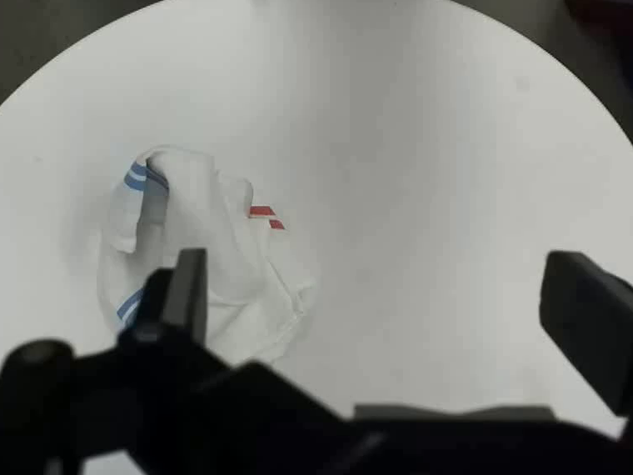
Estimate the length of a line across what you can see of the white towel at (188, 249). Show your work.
Actual size ≈ 23.6 cm
Edge pixels: (104, 223), (313, 288)
Size in pixels = √((313 − 104)² + (288 − 223)²) = 219 px
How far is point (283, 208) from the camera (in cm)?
67.5
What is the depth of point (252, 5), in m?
0.624
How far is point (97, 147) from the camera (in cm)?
65.9
